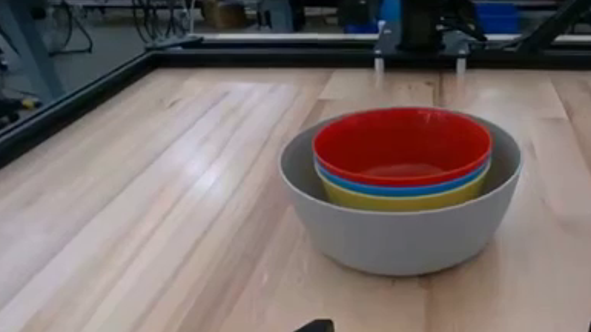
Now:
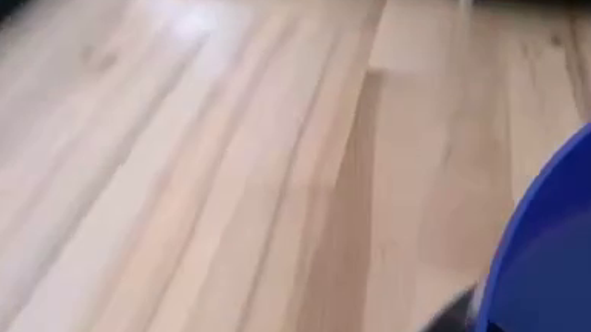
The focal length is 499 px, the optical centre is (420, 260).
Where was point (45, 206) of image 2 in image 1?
[145, 149]
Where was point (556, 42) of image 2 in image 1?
[429, 83]
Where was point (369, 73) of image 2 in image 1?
[319, 100]
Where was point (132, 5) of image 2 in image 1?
[188, 80]
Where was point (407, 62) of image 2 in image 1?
[341, 95]
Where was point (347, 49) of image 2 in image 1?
[308, 92]
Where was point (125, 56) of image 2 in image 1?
[183, 100]
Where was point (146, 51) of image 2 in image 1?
[195, 97]
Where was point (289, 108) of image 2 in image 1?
[273, 113]
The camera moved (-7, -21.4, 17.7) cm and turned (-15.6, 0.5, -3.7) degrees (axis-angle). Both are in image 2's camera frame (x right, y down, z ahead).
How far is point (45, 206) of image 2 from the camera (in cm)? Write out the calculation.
Same point in image 1: (145, 149)
Lens distortion: small
Without the rotation = (145, 149) rotated by (15.6, -0.5, 3.7) degrees = (121, -29)
Disparity in y = -29 − 206 = -235 px
Pixels from centre = -29 − 260 = -289 px
Depth = (focal length × move down − pixels from centre × move ahead) ÷ disparity = (499 × (-21.4) − (-289) × 17.7) ÷ (-235) = (-10678.6 − (-5115.3)) ÷ (-235) = -5563.3 ÷ (-235) = 23.7 cm
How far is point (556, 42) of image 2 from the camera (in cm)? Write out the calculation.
Same point in image 1: (429, 83)
Lens distortion: small
Without the rotation = (429, 83) rotated by (15.6, -0.5, 3.7) degrees = (444, -90)
Disparity in y = -90 − 42 = -132 px
Pixels from centre = -90 − 260 = -350 px
Depth = (focal length × move down − pixels from centre × move ahead) ÷ disparity = (499 × (-21.4) − (-350) × 17.7) ÷ (-132) = (-10678.6 − (-6195)) ÷ (-132) = -4483.6 ÷ (-132) = 34.0 cm
